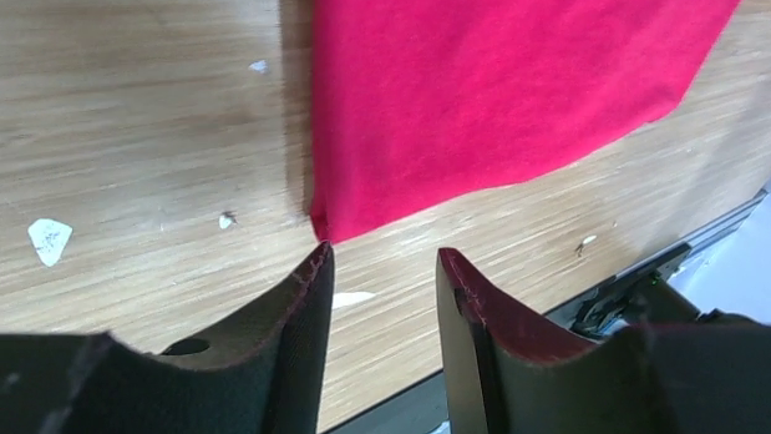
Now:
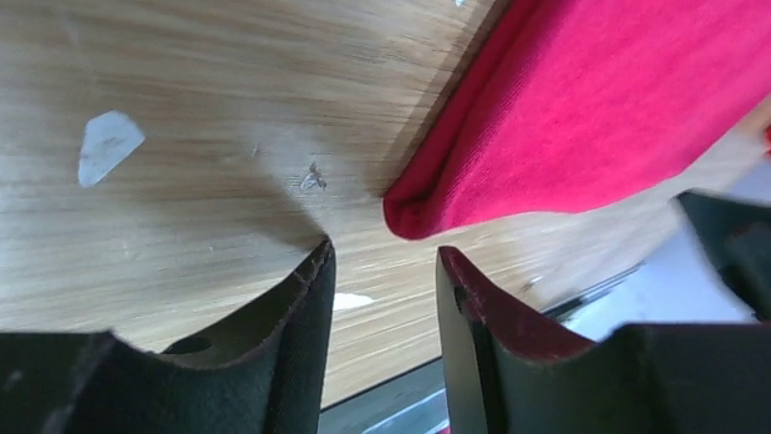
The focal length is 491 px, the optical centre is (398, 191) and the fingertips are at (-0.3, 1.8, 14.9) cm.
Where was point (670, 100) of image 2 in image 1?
[571, 59]
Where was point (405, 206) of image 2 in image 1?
[322, 220]
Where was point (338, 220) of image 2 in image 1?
[278, 241]
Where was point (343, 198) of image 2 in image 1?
[270, 225]
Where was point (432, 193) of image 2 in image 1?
[335, 206]
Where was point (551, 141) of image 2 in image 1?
[437, 134]
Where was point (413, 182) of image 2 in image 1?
[320, 200]
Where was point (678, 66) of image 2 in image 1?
[553, 31]
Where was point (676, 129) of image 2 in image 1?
[605, 78]
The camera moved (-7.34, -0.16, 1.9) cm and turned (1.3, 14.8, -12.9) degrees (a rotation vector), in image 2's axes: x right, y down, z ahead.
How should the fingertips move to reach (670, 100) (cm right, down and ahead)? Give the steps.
Match in image 1: (571, 59)
Lens distortion: small
With the camera's turn undone = (571, 59) rotated by (-1.3, -14.8, 12.9) degrees = (460, 104)
Shift in x = 460 − 670 = -210 px
Pixels from centre = 460 − 398 = 62 px
Depth = (focal length × move right − pixels from centre × move ahead) ÷ shift = (491 × (-7.34) − 62 × 1.9) ÷ (-210) = (-3603.94 − 117.8) ÷ (-210) = -3721.74 ÷ (-210) = 17.7 cm
Right of the camera = (x − centre x) × depth ÷ focal length = (670 − 398) × 17.7 ÷ 491 = 9.8 cm
Down from the camera = (y − centre y) × depth ÷ focal length = (100 − 191) × 17.7 ÷ 491 = -3.3 cm
Offset = (right, down, depth) − fingertips = (9.8, -3.3, 17.7) − (-0.3, 1.8, 14.9) = (10.1, -5.1, 2.8) cm
Between the fingers? no
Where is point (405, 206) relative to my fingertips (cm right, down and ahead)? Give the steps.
Match in image 1: (322, 220)
Lens distortion: small
With the camera's turn undone = (322, 220) rotated by (-1.3, -14.8, 12.9) degrees = (178, 200)
Shift in x = 178 − 405 = -227 px
Pixels from centre = 178 − 398 = -220 px
Depth = (focal length × move right − pixels from centre × move ahead) ÷ shift = (491 × (-7.34) − (-220) × 1.9) ÷ (-227) = (-3603.94 − (-418)) ÷ (-227) = -3185.94 ÷ (-227) = 14.0 cm
Right of the camera = (x − centre x) × depth ÷ focal length = (405 − 398) × 14.0 ÷ 491 = 0.2 cm
Down from the camera = (y − centre y) × depth ÷ focal length = (206 − 191) × 14.0 ÷ 491 = 0.4 cm
Offset = (right, down, depth) − fingertips = (0.2, 0.4, 14.0) − (-0.3, 1.8, 14.9) = (0.5, -1.4, -0.9) cm
Between the fingers? maybe
